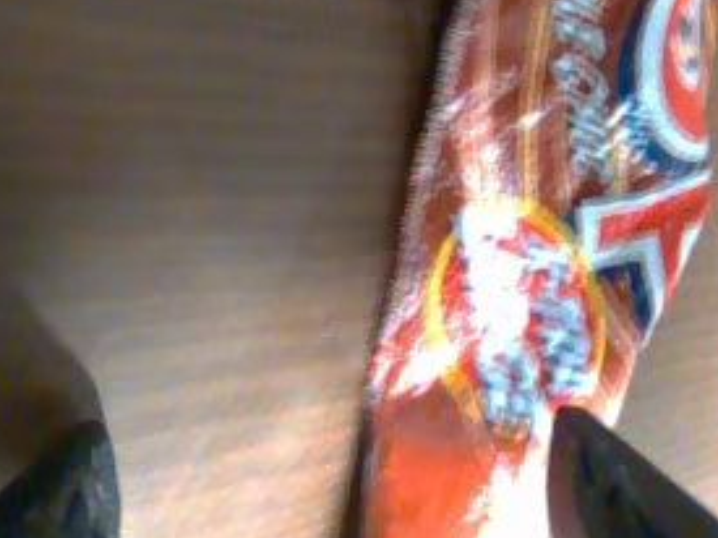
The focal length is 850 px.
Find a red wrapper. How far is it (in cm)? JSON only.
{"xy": [562, 160], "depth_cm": 11.0}
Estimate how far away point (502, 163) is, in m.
0.110
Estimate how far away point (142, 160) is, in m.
0.096
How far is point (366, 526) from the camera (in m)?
0.127
